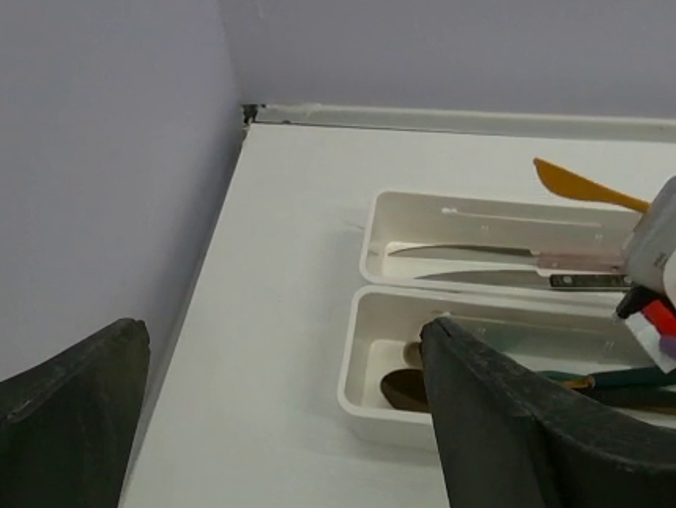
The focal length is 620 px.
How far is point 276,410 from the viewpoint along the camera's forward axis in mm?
442

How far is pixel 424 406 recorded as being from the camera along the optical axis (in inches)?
15.78

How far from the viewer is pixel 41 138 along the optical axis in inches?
13.60

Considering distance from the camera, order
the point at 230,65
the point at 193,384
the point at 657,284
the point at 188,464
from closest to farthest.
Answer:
the point at 657,284 → the point at 188,464 → the point at 193,384 → the point at 230,65

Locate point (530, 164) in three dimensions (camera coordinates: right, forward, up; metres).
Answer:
(0.180, 0.591, 0.084)

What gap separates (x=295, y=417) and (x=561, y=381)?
0.608 ft

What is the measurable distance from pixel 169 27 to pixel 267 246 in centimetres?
19.9

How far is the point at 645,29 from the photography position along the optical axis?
0.576m

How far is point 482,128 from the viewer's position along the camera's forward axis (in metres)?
0.642

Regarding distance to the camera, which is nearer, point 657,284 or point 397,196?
point 657,284

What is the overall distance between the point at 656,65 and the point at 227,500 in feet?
1.792

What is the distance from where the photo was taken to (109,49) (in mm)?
409

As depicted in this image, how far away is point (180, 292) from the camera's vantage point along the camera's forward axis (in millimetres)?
567

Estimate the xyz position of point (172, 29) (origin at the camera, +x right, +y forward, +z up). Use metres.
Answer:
(-0.138, 0.505, 0.186)

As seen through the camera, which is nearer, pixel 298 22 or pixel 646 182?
pixel 646 182

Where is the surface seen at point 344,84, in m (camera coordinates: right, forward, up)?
(0.006, 0.660, 0.181)

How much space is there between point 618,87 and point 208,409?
49.7 cm

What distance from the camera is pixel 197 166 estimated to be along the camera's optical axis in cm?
58.7

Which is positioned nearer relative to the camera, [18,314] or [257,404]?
[18,314]

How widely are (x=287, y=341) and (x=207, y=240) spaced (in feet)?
0.542

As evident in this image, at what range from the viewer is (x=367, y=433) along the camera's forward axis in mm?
404

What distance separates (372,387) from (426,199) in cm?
15.3

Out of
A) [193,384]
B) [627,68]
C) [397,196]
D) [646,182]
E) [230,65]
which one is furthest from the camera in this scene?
[230,65]
